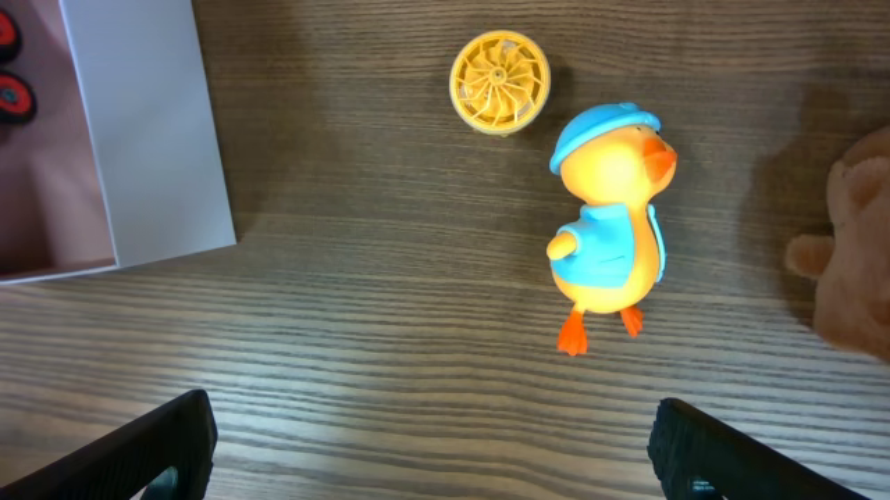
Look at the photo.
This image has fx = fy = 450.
robot gripper, avoid the duck at x=613, y=160: which vertical image direction?
Answer: down
is the gripper right of the brown plush at x=844, y=261? Yes or no?
Answer: no
Compared with the brown plush at x=844, y=261, is the duck at x=613, y=160 on the right or the left in the picture?
Answer: left
Compared to the brown plush at x=844, y=261, is the duck at x=613, y=160 down or up on screen?
Answer: up
